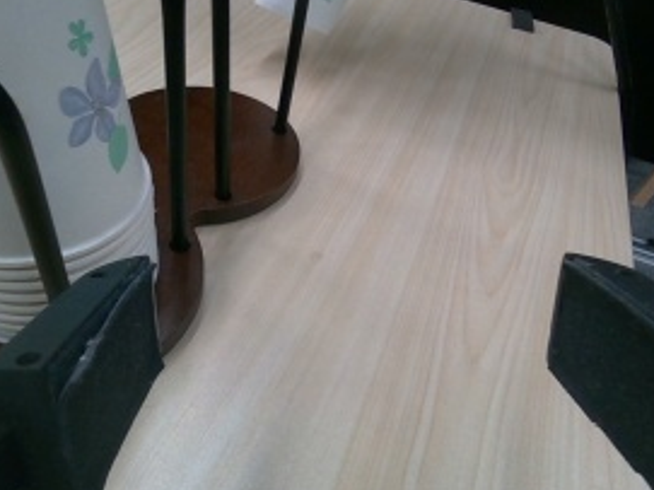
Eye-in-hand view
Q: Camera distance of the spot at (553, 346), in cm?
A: 9.8
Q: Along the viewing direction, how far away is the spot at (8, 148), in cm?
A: 10.2
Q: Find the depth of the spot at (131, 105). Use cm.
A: 28.4
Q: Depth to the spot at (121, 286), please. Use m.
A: 0.085
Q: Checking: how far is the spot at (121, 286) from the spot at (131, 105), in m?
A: 0.228
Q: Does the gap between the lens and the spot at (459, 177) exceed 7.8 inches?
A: Yes.
